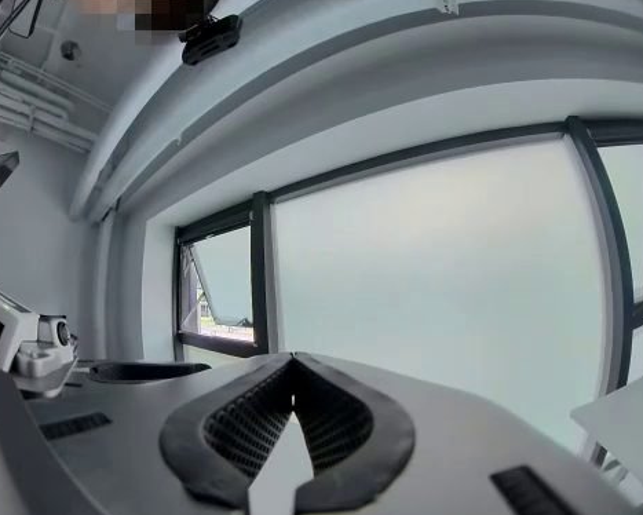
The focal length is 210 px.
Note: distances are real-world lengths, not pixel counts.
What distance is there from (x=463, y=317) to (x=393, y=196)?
1.899 ft

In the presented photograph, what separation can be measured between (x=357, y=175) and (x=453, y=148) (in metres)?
0.437

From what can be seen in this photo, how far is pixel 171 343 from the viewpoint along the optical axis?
1243 millimetres

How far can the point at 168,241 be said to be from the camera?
4.342 ft

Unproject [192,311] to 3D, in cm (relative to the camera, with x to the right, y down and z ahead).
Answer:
(-99.4, 43.9, 141.0)

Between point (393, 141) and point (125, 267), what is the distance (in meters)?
2.060

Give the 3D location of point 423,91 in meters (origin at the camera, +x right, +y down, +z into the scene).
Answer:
(0.343, -0.521, 0.530)

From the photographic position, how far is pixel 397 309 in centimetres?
85.0

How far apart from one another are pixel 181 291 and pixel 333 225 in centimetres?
123.5

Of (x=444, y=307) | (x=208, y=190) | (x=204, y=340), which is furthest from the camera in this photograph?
(x=204, y=340)

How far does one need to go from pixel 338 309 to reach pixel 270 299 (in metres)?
0.335

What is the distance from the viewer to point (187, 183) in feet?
3.201

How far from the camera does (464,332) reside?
73.7 centimetres

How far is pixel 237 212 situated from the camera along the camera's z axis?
1.161 m

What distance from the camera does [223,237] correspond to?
1.319 meters

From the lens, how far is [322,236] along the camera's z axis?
100.8 centimetres

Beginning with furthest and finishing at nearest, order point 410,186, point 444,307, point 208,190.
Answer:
point 208,190
point 410,186
point 444,307

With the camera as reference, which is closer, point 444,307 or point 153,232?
point 444,307

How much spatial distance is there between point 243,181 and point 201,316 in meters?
1.173

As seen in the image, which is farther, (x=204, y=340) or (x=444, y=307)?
(x=204, y=340)

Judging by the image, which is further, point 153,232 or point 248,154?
point 153,232

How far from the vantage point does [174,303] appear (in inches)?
51.26

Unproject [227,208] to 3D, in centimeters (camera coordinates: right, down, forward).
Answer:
(-58.9, -30.9, 120.7)
